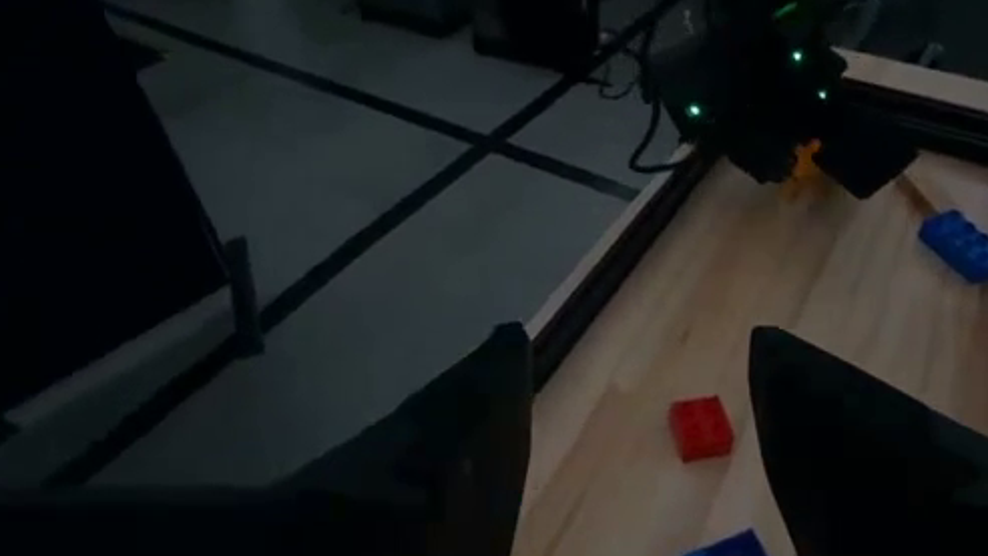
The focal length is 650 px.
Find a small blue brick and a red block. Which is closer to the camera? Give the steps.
Small blue brick: pixel (976, 257), depth ≈ 51.4 cm
Red block: pixel (699, 420), depth ≈ 40.1 cm
Compare the depths: 40.1 < 51.4
Closer: red block
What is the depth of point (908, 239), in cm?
55.5
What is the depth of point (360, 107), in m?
2.335
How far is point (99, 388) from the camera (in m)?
1.435
